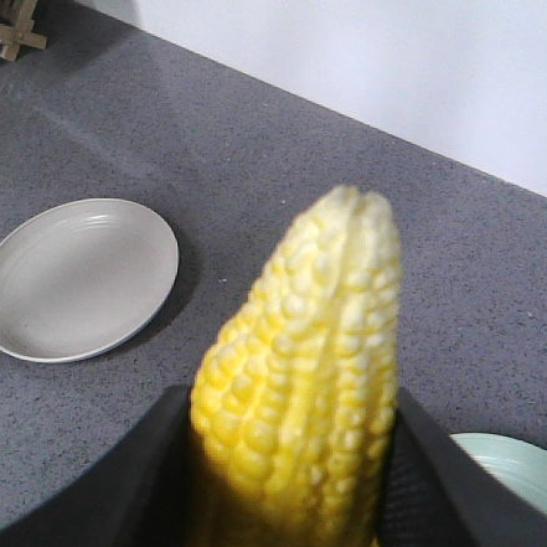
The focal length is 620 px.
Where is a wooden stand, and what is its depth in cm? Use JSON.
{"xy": [17, 34], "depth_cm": 91.9}
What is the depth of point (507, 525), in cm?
7.4
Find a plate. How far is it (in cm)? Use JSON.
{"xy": [83, 273], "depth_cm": 64.2}
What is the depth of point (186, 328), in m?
0.584
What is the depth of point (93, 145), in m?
0.782
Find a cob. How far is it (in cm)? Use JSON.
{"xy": [293, 397], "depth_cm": 9.9}
